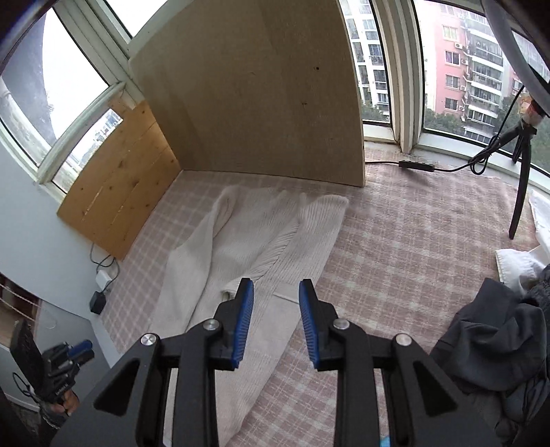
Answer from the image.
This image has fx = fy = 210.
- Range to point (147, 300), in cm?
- ~38.6 cm.
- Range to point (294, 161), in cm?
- ~37.0 cm.
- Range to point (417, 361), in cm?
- ~5.0 cm.
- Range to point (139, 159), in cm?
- ~50.0 cm.
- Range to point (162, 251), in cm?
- ~44.1 cm.
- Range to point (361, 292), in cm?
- ~25.5 cm.
